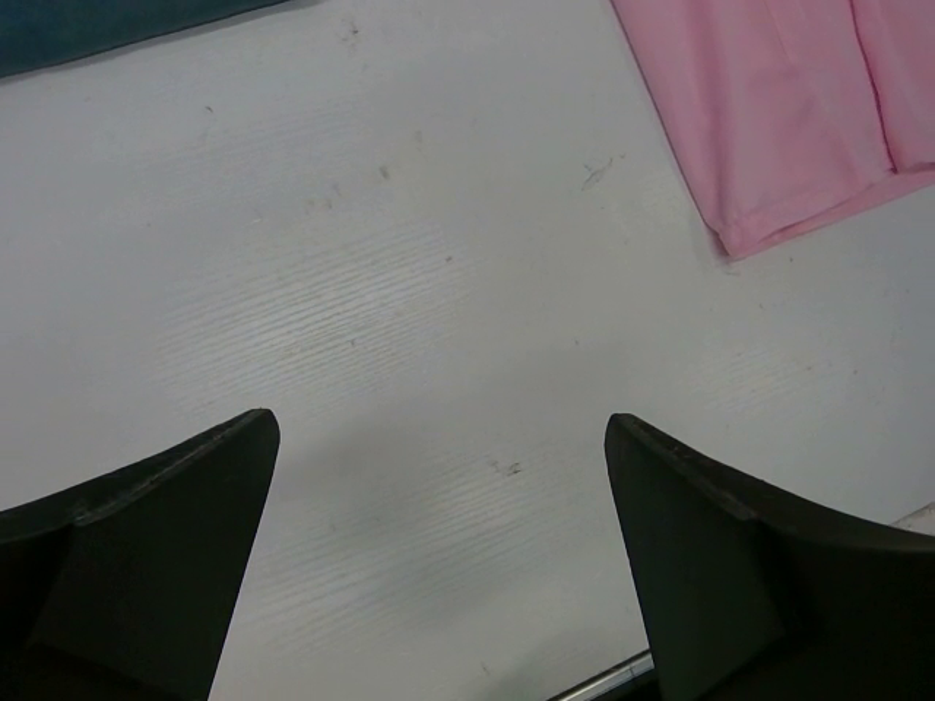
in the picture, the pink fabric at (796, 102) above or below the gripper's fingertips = Above
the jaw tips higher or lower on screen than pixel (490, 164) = Lower
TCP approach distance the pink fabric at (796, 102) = 28.7 cm
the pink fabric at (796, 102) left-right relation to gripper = Right
